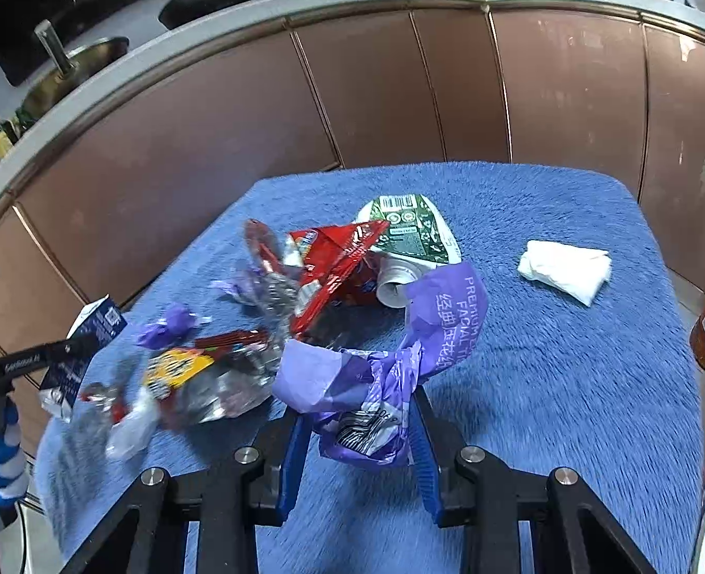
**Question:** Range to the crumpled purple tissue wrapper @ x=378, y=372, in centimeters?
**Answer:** Somewhere near 10.0 centimeters.

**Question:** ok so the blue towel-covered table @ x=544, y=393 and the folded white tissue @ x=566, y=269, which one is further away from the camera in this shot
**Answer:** The folded white tissue.

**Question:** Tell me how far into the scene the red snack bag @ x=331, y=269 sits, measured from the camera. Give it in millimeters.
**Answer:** Around 196 millimeters.

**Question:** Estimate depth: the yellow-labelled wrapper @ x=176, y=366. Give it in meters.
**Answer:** The depth is 0.168 meters.

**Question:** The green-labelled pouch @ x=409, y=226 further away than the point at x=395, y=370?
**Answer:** Yes.

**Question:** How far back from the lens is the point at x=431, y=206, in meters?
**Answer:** Looks like 0.273 meters.

